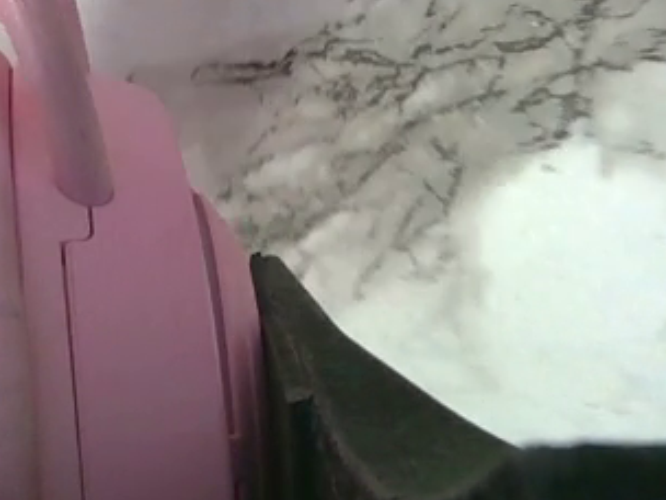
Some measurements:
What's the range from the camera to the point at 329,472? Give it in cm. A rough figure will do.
The depth is 7 cm.
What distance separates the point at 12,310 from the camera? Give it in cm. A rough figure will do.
That's 8 cm.
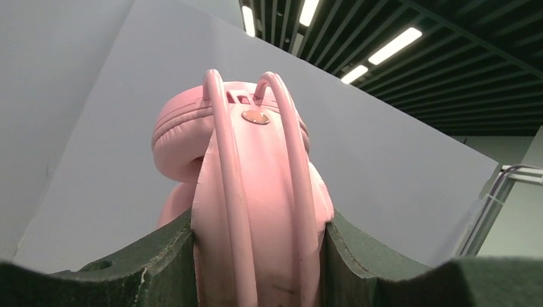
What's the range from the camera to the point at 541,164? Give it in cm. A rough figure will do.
The depth is 276 cm.
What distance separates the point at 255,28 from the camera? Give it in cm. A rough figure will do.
That's 393 cm.
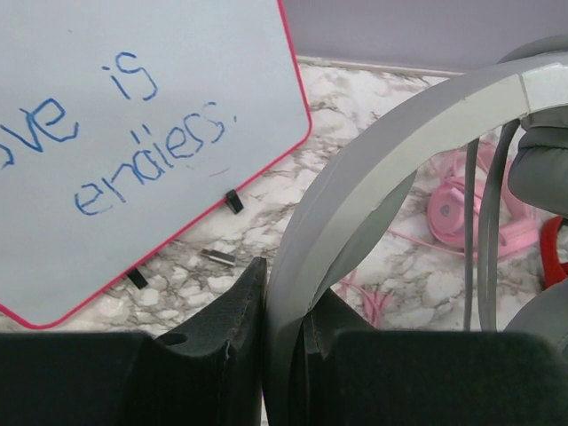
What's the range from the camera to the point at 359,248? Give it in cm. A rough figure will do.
The depth is 10 cm.
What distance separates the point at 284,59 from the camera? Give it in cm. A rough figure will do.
That's 47 cm.
